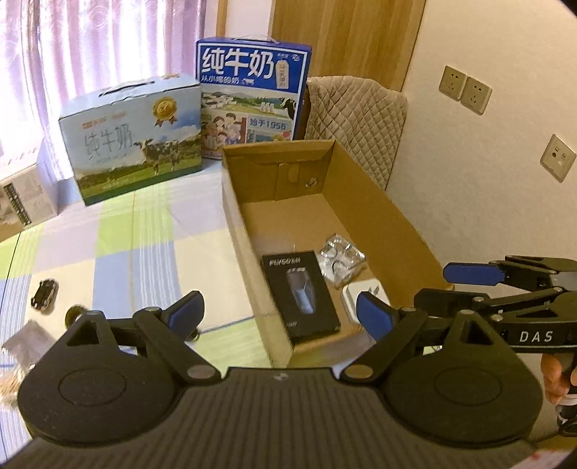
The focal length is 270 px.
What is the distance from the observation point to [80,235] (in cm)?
39.8

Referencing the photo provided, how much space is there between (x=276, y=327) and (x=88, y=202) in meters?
0.461

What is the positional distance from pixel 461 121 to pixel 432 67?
19.5cm

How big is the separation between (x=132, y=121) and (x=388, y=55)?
0.725 meters

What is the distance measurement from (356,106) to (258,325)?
24.89 inches

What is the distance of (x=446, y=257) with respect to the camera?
783mm

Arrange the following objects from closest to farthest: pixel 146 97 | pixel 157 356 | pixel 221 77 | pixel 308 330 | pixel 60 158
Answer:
pixel 157 356 → pixel 308 330 → pixel 146 97 → pixel 221 77 → pixel 60 158

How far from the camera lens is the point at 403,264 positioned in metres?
0.355

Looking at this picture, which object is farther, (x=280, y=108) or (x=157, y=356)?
(x=280, y=108)

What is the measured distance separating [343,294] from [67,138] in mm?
528

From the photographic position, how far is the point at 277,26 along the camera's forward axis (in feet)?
1.579

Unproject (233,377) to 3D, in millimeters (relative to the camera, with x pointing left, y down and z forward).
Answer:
(12, 36, 58)

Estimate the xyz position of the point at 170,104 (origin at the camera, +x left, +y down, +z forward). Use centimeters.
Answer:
(20.1, -22.7, 42.0)

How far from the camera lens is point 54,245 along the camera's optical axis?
369 mm

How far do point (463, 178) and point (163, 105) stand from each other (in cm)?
80.1

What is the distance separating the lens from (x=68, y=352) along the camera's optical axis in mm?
54

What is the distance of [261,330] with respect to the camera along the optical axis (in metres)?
0.315

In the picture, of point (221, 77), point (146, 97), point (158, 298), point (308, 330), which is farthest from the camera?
point (221, 77)

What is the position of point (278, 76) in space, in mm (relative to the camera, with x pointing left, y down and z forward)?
(5, -293, 454)

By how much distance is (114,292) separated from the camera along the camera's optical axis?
0.342 metres

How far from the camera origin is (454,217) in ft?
2.384

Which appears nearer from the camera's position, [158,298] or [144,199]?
[158,298]

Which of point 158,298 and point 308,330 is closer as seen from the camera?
point 308,330
